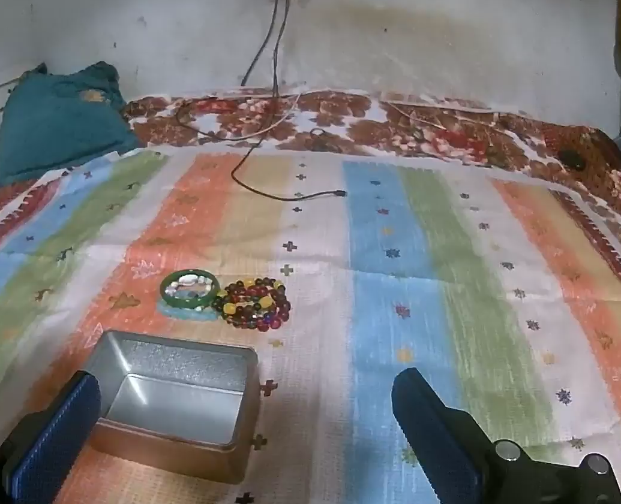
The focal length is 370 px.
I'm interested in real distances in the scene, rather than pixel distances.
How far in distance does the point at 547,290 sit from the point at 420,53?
80.2 centimetres

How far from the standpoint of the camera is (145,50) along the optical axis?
3.248ft

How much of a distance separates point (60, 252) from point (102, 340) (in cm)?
28.7

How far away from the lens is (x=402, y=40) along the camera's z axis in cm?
93.6

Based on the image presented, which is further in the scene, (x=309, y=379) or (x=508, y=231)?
(x=508, y=231)

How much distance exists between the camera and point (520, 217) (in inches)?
24.96

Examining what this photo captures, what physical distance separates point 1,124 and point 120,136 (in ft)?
1.518

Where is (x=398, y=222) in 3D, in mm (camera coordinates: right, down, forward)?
(141, -48, 580)

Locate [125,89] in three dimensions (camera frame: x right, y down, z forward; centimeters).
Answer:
(-61.5, -57.8, 107.2)

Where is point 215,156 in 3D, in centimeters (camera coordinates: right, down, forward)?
(-20.2, -21.0, 76.6)

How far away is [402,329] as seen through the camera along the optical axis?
394 mm

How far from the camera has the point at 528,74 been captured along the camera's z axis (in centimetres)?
92.1

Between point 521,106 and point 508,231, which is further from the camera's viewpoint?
point 521,106

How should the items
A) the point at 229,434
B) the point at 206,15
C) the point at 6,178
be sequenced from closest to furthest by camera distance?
the point at 229,434
the point at 6,178
the point at 206,15

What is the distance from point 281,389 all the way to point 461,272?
0.299 meters

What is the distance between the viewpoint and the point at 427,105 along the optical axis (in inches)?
39.05

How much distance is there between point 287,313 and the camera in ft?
1.335

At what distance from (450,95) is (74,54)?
4.164 feet

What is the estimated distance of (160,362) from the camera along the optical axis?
303 millimetres

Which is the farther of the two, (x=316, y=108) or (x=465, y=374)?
(x=316, y=108)

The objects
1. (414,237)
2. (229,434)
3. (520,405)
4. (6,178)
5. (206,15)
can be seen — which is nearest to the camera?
(229,434)

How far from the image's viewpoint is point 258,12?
91.8cm

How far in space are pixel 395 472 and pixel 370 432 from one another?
0.145ft
